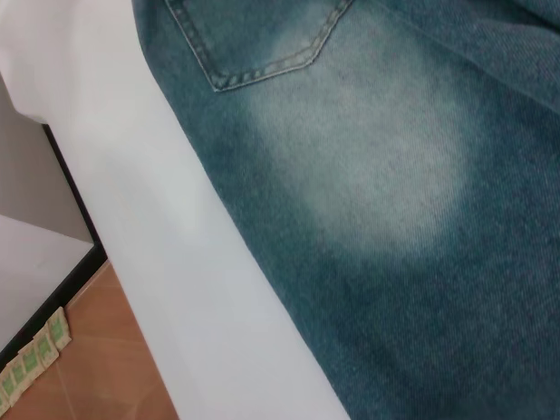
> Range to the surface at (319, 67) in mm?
~293 mm.
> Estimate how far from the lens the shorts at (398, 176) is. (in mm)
~247 mm.
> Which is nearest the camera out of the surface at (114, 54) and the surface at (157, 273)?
The surface at (157, 273).
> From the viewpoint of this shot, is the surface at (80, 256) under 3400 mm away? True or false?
True.
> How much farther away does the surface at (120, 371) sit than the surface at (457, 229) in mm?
~1037 mm.
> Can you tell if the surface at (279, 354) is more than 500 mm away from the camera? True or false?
False.
